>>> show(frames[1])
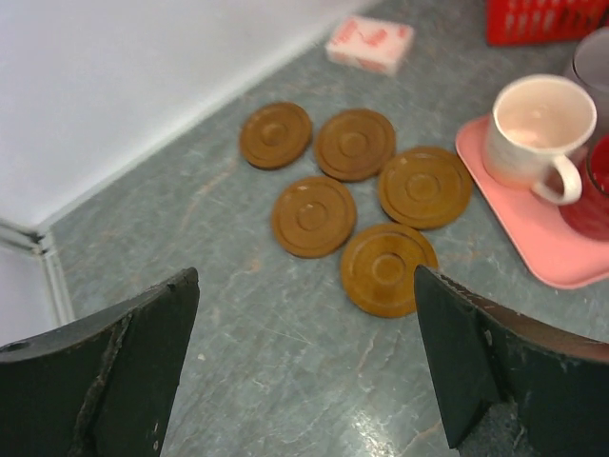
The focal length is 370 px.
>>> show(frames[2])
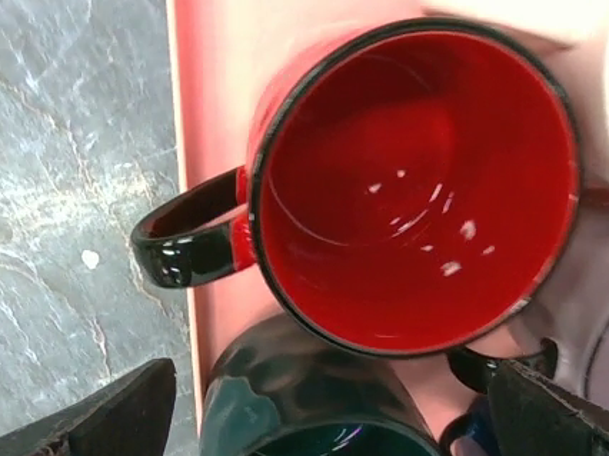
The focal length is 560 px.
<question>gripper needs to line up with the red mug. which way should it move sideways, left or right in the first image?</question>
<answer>Right.</answer>
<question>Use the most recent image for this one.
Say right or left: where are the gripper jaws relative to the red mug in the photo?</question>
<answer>Left.</answer>
